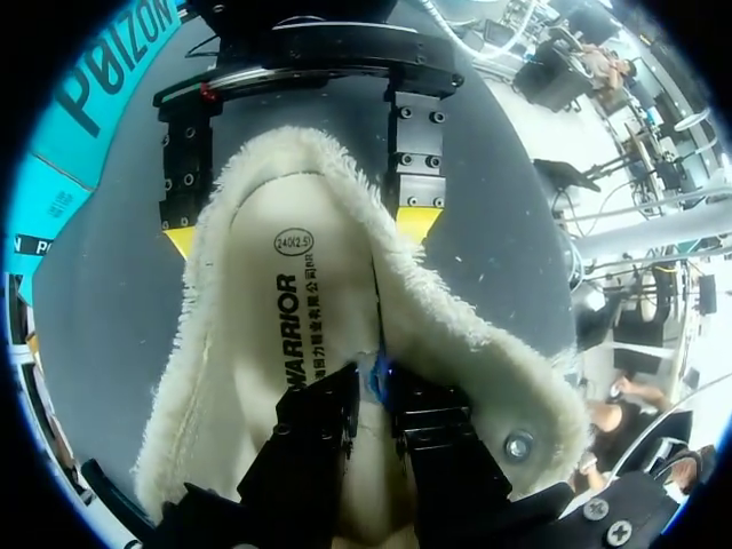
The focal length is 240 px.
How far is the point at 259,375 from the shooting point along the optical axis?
0.313ft

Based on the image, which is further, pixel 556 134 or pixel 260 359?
pixel 556 134

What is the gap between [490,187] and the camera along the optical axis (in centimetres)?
14.5

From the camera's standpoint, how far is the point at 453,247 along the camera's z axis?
0.441ft

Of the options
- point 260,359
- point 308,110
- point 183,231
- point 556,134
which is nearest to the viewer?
point 183,231

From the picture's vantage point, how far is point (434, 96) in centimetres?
7.7

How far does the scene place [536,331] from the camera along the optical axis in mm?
145

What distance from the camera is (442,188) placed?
91 mm

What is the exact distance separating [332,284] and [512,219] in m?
0.131

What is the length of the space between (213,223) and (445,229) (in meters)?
0.121

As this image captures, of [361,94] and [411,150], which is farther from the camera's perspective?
[361,94]

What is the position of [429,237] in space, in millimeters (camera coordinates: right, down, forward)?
(31, -25, 132)

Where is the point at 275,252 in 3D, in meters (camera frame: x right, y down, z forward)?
(-0.044, -0.013, 0.102)

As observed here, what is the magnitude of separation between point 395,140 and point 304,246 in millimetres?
60

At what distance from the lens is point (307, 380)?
0.334ft

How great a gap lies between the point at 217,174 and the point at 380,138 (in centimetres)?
10.1

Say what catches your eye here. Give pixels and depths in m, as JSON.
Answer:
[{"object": "printed insole", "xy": [292, 309], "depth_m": 0.103}]

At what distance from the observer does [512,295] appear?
14.1 cm
